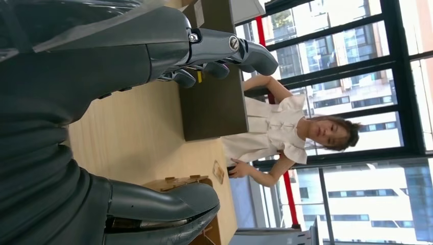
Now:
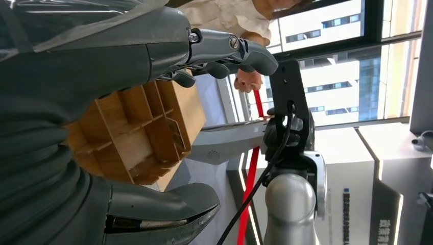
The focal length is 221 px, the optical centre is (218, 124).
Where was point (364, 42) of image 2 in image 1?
[407, 153]
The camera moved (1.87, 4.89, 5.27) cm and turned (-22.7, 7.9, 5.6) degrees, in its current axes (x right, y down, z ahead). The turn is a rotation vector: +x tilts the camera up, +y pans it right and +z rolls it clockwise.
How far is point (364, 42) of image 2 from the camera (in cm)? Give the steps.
Match in image 1: (407, 153)
Lens distortion: small
Without the rotation = (407, 153) rotated by (22.7, -7.9, -5.6) degrees = (363, 49)
Shift in y = 49 - 42 = 7 px, too small to triangulate
Estimated depth ≈ 231.3 cm
